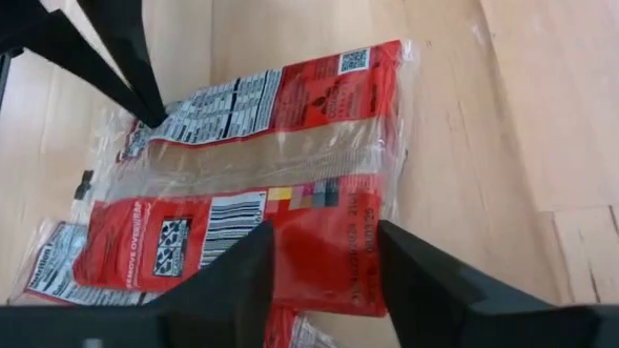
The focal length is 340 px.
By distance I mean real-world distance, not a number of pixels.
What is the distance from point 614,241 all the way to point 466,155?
0.175 feet

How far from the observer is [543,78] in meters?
0.136

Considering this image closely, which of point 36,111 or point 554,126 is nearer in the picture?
point 554,126

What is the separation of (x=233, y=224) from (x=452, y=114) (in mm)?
101

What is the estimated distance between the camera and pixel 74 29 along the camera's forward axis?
12.7 cm

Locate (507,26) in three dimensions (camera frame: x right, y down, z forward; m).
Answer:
(0.083, -0.062, 0.146)

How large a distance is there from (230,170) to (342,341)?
83 millimetres

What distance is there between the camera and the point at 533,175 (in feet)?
0.420

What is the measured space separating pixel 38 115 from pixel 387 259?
28.0 centimetres

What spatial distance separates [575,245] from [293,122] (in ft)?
0.362

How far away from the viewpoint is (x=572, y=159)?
0.125 metres

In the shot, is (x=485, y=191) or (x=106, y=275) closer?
(x=485, y=191)

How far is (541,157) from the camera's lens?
0.423ft

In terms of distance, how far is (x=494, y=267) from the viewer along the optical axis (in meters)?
0.124

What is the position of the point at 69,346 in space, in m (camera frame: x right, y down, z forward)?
(-0.025, 0.018, 0.034)

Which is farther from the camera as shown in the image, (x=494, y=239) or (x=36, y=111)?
(x=36, y=111)

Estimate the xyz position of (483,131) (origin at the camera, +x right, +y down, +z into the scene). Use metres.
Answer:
(0.069, -0.017, 0.138)

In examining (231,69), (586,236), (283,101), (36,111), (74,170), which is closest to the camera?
(586,236)

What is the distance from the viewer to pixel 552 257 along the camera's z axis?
0.120 m

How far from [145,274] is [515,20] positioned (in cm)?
19.2

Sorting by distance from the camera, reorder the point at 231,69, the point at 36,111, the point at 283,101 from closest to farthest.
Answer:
the point at 283,101, the point at 231,69, the point at 36,111

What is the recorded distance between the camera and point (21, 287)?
199mm

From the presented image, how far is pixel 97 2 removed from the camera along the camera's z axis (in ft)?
0.430
